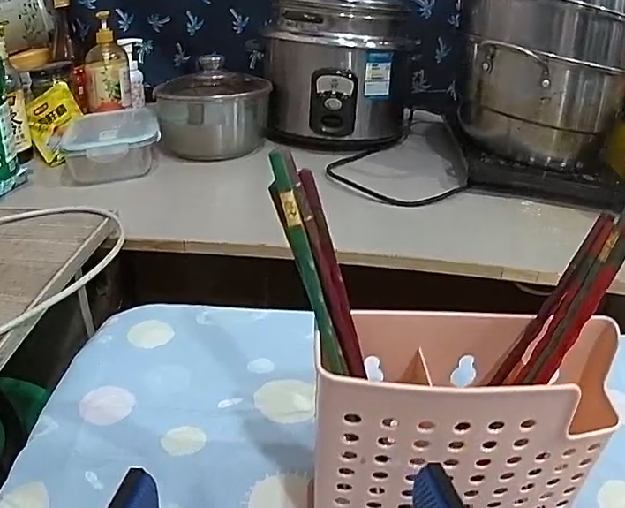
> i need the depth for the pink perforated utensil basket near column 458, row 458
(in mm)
271 millimeters.
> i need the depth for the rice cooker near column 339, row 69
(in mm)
803 millimeters.
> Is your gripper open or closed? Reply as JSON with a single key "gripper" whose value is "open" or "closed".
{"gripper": "open"}
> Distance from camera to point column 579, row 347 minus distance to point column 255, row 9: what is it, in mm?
-731 millimeters.
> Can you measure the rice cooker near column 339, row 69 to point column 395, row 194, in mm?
223 millimeters.
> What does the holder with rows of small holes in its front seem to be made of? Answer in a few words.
Pink plastic
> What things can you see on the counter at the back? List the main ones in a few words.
Bottles, yellow packet, lidded container, lidded pot, rice cooker, large steel pot
